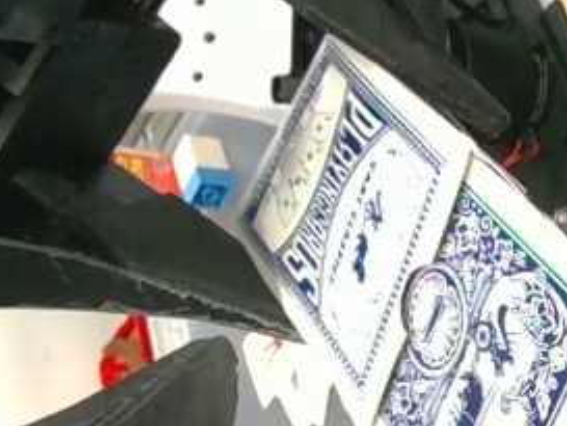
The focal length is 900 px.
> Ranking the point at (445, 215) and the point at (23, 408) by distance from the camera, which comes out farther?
the point at (23, 408)
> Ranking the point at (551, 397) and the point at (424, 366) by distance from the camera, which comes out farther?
the point at (424, 366)
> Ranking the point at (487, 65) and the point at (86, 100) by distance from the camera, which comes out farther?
the point at (487, 65)
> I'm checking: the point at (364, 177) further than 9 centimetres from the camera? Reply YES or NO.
YES
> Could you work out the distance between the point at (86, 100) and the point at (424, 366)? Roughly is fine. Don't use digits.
ten centimetres
